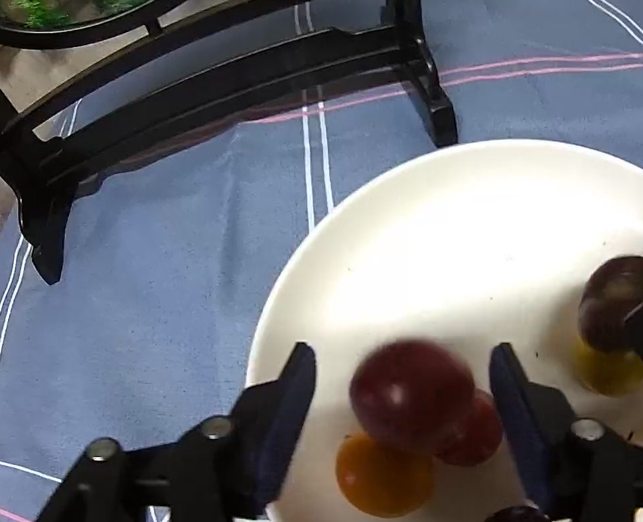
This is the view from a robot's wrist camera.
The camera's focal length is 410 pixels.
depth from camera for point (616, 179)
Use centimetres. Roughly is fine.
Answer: 17 cm
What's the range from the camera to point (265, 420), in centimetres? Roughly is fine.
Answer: 9 cm
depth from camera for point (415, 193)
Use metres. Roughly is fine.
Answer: 0.21 m
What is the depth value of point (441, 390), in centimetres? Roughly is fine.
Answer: 11 cm
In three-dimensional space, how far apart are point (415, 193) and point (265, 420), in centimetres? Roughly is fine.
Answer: 15 cm
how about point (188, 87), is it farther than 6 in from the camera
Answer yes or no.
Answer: Yes
